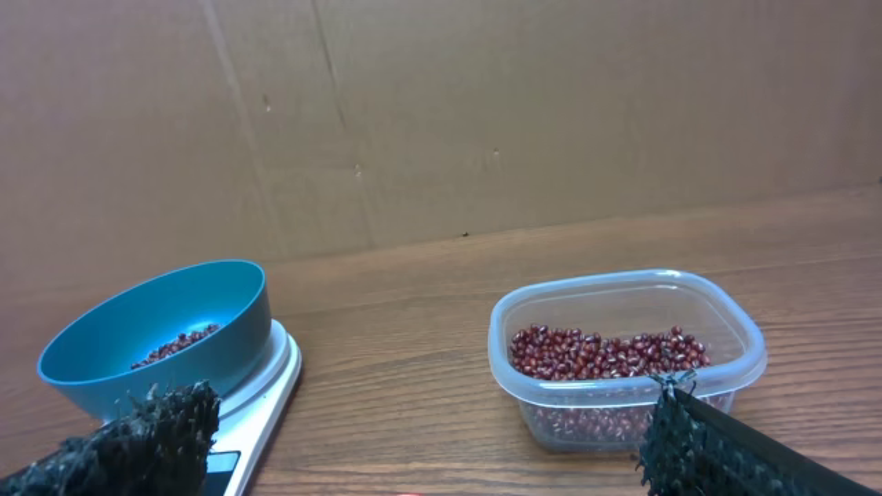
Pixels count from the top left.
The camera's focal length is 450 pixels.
Projected onto the approach axis, the distance from the fingertips to the blue bowl at pixel x=210, y=294 comes to 0.306m.
Projected onto the approach axis, the distance from the fingertips to the scale at pixel x=252, y=404 comes to 0.200m.
To line the gripper up with the blue bowl at pixel x=210, y=294, it needs to move 0.226m to the left.
The left/right gap between the gripper fingers and the scale at pixel x=252, y=404 measures 0.150m to the left.
